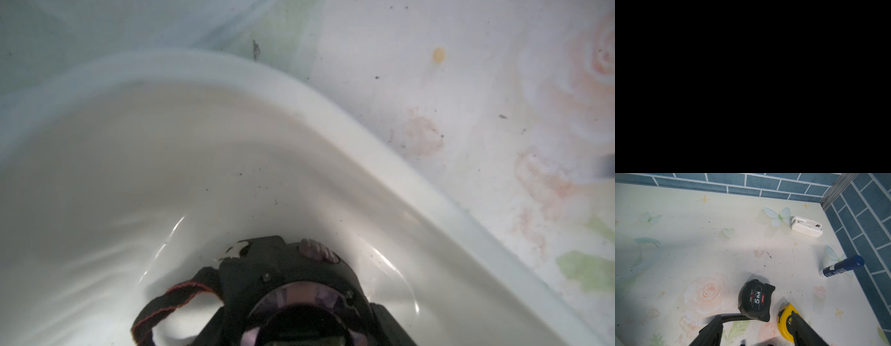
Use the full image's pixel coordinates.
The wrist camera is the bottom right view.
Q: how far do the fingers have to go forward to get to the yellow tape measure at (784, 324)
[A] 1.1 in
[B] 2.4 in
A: B
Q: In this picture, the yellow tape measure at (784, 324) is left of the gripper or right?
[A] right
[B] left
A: A
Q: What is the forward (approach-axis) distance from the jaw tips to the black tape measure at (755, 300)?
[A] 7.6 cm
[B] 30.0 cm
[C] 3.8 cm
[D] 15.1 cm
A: A
